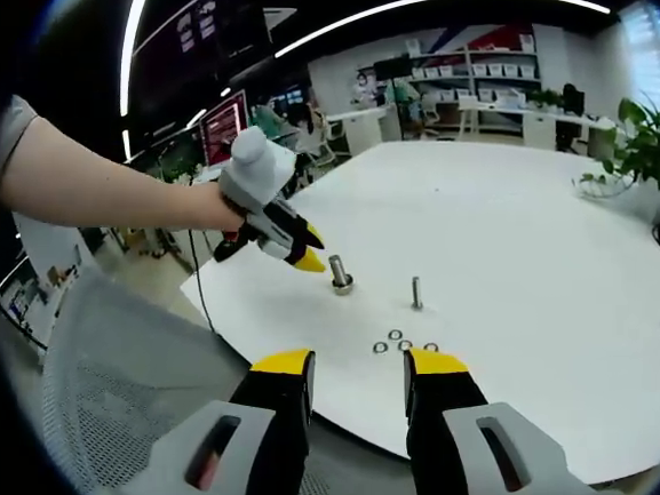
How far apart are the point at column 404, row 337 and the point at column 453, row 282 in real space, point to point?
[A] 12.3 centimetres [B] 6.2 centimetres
[A] 12.3 centimetres
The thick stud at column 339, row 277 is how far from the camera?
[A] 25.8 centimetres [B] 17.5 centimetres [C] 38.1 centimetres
[C] 38.1 centimetres
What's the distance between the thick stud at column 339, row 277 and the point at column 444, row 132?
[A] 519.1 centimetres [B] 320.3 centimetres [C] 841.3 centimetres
[A] 519.1 centimetres
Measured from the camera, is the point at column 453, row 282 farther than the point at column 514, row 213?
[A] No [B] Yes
[A] No
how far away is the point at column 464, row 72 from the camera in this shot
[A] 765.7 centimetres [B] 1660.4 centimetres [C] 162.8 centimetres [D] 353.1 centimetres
[D] 353.1 centimetres
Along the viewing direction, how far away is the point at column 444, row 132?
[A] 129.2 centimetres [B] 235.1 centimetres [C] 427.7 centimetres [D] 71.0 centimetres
[C] 427.7 centimetres
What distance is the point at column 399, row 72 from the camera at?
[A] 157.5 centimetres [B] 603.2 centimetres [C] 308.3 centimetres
[C] 308.3 centimetres
